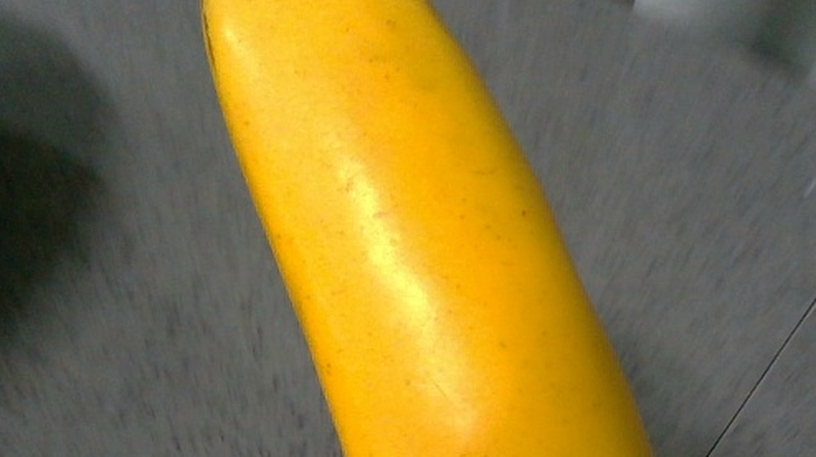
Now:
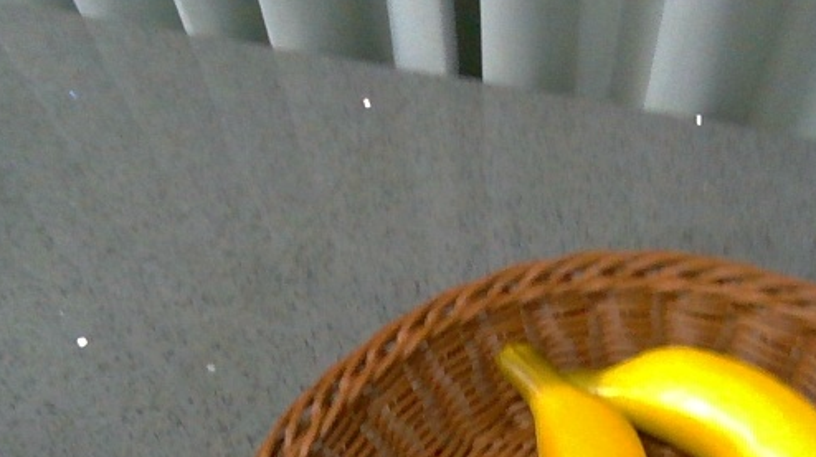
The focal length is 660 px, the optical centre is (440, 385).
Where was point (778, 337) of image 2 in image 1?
out of view
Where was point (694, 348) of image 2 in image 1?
out of view
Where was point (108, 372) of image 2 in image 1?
out of view
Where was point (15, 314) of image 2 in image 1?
out of view
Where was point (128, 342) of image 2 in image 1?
out of view
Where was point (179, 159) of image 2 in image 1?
hidden
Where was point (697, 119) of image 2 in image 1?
out of view
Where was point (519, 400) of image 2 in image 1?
out of view
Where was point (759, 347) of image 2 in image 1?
out of view
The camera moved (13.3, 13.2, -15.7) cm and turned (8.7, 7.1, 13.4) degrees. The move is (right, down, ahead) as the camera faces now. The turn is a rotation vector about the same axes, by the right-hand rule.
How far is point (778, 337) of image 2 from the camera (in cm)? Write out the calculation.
Same point in image 1: out of view, so can't triangulate
Depth by eye ~ 24.2 cm
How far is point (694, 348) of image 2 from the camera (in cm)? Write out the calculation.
Same point in image 1: out of view, so can't triangulate
Depth by eye ~ 25.2 cm
